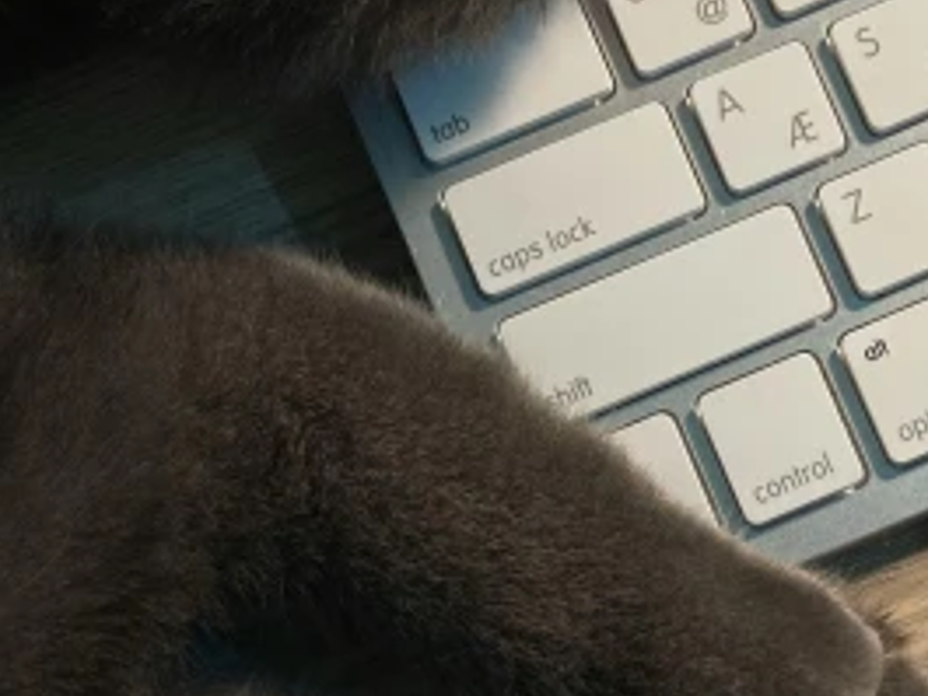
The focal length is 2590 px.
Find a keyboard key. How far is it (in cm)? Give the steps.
Location: (670, 316)
Opposite edges: (520, 372), (814, 260)
Size in pixels = √((814 - 520)² + (372 - 260)²) = 315 px
True size ≈ 4.0 cm
Depth = focal length · true size / size in pixels = 2590 · 4.0 / 315 = 32.9 cm
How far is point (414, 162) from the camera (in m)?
0.337
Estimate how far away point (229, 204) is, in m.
0.353
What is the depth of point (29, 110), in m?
0.357
